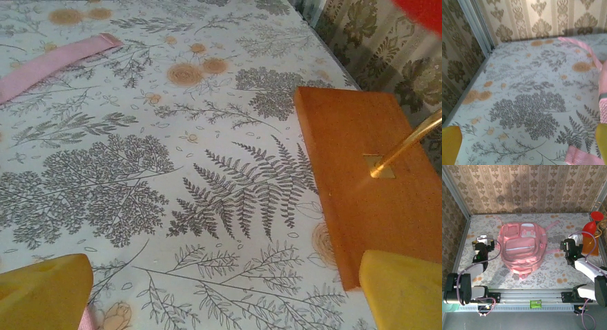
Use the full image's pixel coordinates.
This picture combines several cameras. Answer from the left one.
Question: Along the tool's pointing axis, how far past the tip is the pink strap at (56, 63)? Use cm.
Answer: The approach depth from the fingertips to the pink strap at (56, 63) is about 24.0 cm.

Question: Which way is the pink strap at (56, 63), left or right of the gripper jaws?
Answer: Measured against the claw, the pink strap at (56, 63) lies left.

